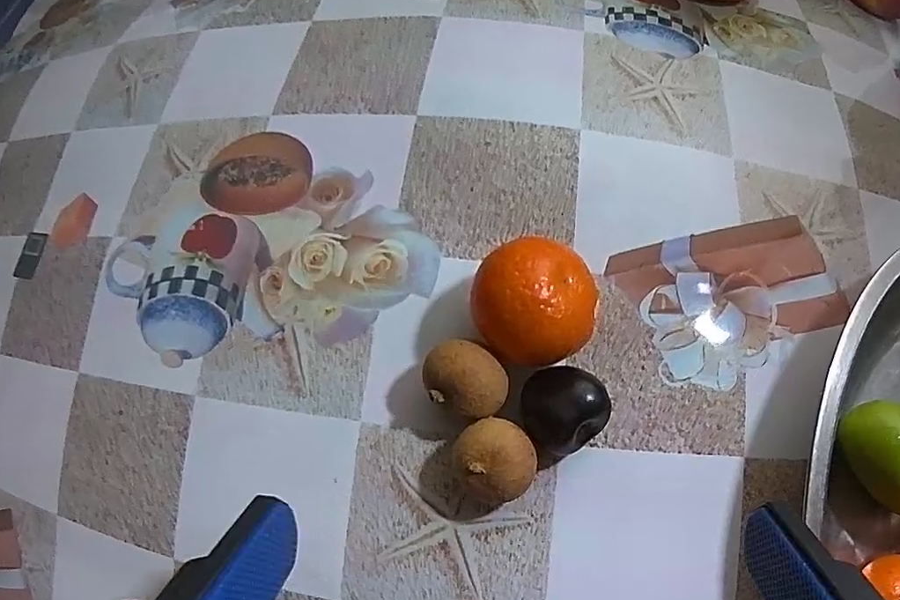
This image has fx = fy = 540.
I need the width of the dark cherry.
1.1 inches or so.

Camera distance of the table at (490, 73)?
I'd estimate 8.4 inches.

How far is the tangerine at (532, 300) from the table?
Best guess: 4.7 inches.

